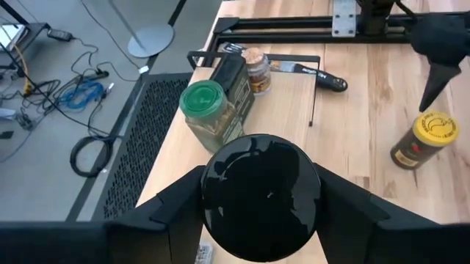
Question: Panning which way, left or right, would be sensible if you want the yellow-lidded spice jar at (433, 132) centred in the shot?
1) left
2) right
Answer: 2

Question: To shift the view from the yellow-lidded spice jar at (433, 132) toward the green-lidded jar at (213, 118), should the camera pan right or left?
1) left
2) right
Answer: 1

